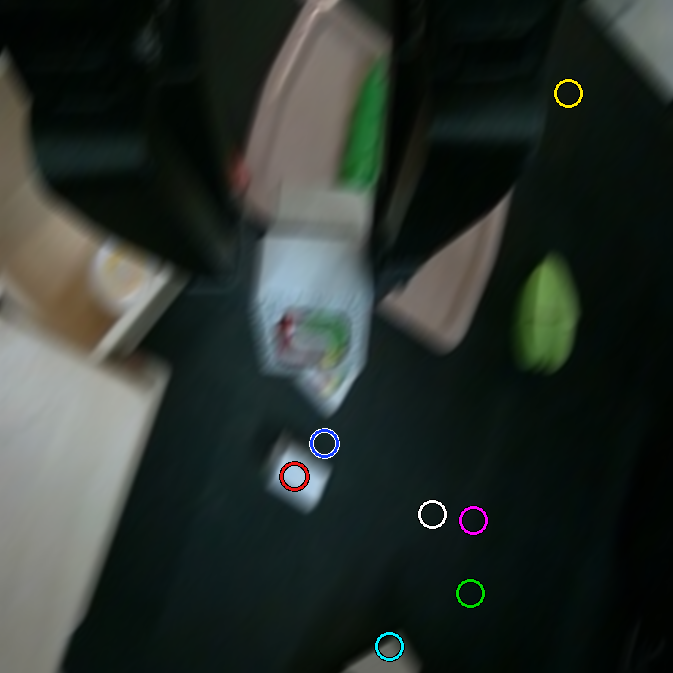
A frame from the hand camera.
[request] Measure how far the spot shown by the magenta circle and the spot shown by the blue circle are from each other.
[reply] 160 millimeters
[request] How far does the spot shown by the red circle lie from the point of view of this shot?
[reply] 311 millimeters
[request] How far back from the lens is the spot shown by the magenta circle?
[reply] 404 millimeters
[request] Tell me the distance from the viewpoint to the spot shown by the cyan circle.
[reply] 357 millimeters
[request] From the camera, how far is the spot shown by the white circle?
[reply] 391 millimeters
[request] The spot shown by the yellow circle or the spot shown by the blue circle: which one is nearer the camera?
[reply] The spot shown by the blue circle
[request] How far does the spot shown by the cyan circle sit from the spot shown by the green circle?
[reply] 99 millimeters
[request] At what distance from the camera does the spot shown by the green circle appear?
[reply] 407 millimeters
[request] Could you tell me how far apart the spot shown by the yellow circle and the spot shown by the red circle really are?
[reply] 386 millimeters
